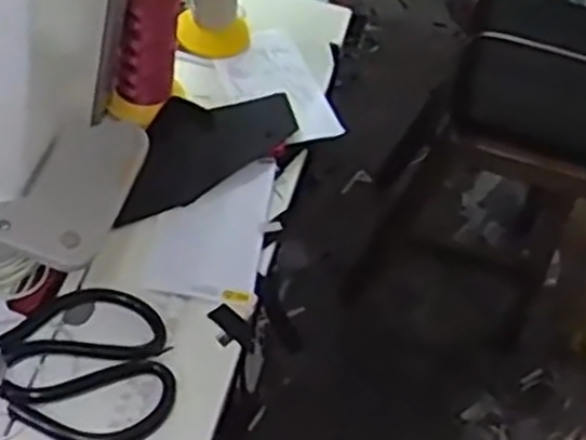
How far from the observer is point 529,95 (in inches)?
49.93

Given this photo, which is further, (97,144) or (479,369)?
(479,369)

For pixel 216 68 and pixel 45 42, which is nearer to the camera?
pixel 45 42

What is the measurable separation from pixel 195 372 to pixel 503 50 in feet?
2.726

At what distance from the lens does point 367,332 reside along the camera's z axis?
1417 mm

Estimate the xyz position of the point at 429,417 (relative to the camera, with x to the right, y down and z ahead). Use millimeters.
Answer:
(208, 303, 1326)

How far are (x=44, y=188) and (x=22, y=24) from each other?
121 mm

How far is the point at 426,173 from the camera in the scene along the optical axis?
1.619 m

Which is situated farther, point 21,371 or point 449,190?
point 449,190

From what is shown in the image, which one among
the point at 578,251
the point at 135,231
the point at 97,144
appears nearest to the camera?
the point at 97,144

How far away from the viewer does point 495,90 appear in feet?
4.165

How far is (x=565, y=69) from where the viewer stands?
1225 millimetres

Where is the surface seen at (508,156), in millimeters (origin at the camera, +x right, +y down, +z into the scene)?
(275, -82, 1128)

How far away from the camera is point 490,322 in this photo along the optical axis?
1426mm

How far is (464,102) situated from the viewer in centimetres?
130.9

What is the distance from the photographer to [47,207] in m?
0.480

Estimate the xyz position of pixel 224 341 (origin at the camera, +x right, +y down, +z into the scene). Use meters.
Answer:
(-0.045, 0.079, 0.552)

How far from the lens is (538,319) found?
143.6 cm

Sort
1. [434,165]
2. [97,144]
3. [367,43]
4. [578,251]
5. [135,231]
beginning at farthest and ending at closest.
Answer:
[367,43]
[434,165]
[578,251]
[135,231]
[97,144]

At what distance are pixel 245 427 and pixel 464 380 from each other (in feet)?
1.172

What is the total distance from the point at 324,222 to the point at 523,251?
1.144 feet

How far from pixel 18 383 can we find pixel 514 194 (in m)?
1.189

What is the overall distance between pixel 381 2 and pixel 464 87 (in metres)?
0.642
